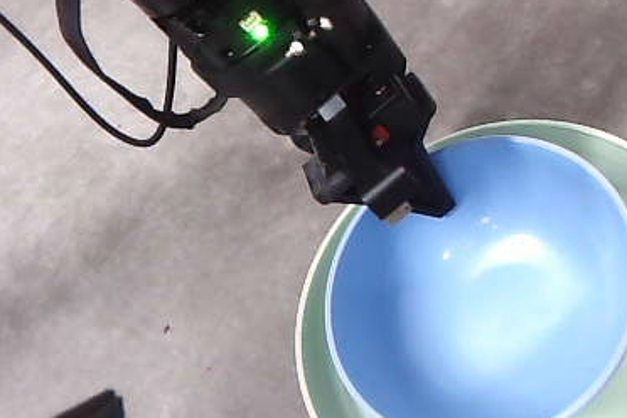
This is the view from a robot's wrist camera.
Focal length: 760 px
L/R of the bowl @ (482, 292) w.r.t. gripper	right
the bowl offset from fingertips along pointing direction (cm)	23.6
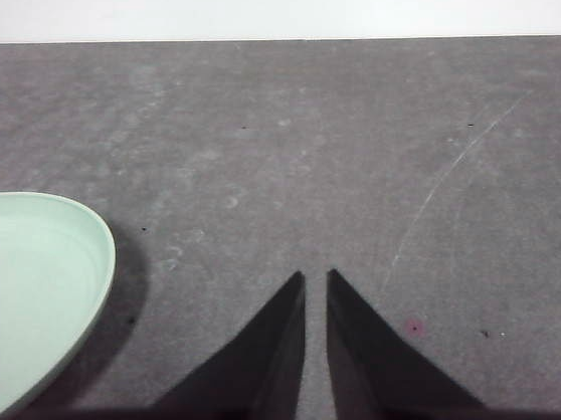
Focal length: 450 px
L/R of the green plate @ (39, 284) w.r.t. gripper	left
the green plate @ (39, 284) offset from fingertips along pointing direction (cm)	13.8
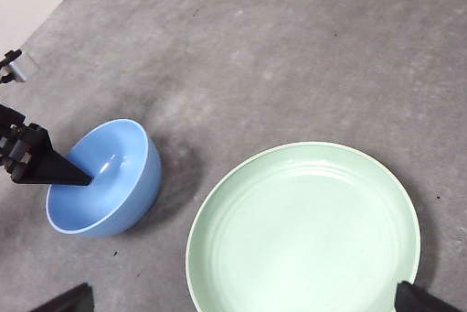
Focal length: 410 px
L/R of the green plate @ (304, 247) w.r.t. gripper	right
the blue bowl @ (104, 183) offset from fingertips along pointing direction (cm)	35.3
